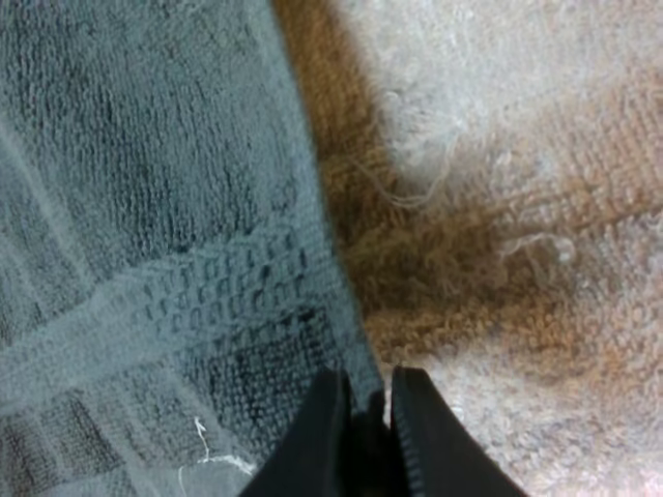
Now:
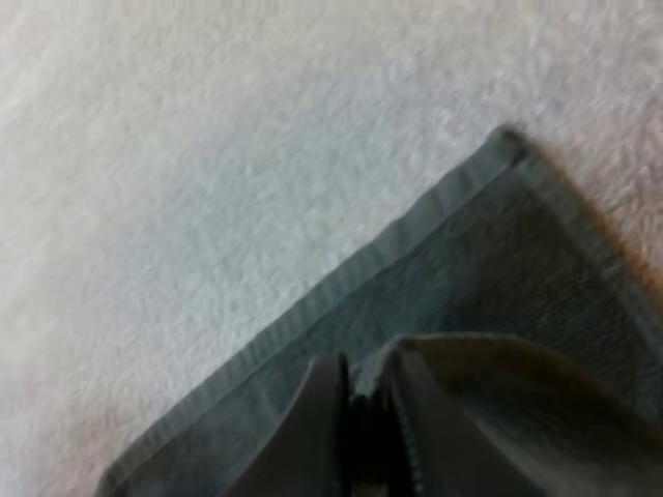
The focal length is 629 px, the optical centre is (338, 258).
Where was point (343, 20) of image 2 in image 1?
out of view
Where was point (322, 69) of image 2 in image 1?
out of view
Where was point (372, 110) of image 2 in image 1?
out of view
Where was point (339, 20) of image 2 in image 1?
out of view
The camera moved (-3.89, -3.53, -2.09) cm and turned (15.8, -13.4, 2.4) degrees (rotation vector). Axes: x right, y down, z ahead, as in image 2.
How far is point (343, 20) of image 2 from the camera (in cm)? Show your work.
In image 1: out of view, so can't triangulate
Depth by eye ~ 23.3 cm
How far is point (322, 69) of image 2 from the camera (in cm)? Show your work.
In image 1: out of view, so can't triangulate
Depth by eye ~ 23.8 cm
